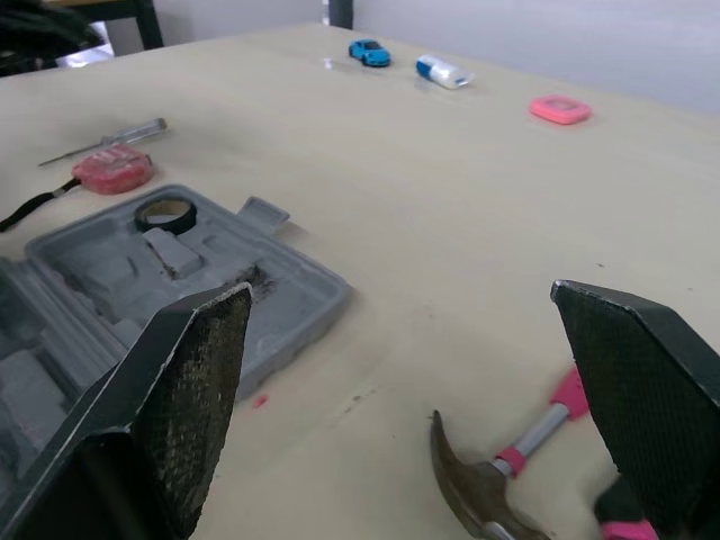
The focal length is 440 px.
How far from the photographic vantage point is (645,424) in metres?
0.070

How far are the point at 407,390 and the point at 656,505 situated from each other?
16.7 cm

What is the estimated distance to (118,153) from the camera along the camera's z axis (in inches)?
15.91

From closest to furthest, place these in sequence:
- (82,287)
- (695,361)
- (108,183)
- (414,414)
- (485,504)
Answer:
1. (695,361)
2. (485,504)
3. (414,414)
4. (82,287)
5. (108,183)

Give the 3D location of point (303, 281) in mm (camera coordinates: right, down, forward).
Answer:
(-36, 7, 277)

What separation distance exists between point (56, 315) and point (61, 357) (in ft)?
0.105

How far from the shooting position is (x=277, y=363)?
234 mm

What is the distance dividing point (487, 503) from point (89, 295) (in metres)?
0.250

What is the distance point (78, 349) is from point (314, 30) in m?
0.817

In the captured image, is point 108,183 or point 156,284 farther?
point 108,183

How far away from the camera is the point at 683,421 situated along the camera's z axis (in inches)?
2.44

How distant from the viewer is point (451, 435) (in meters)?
0.212

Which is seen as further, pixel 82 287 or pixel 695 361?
pixel 82 287

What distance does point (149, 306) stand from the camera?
0.260m

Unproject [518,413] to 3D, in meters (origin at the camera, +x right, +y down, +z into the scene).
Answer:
(0.079, 0.072, 0.222)

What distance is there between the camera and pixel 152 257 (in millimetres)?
296

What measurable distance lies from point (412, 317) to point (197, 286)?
5.24 inches

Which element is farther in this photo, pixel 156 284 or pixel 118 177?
pixel 118 177

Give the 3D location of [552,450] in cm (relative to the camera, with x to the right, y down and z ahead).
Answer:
(9.0, 8.5, 20.7)

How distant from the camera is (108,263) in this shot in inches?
11.50

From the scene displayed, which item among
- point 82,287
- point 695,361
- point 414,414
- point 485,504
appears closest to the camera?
point 695,361

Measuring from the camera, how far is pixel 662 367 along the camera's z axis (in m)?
0.066

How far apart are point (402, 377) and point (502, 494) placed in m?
0.074
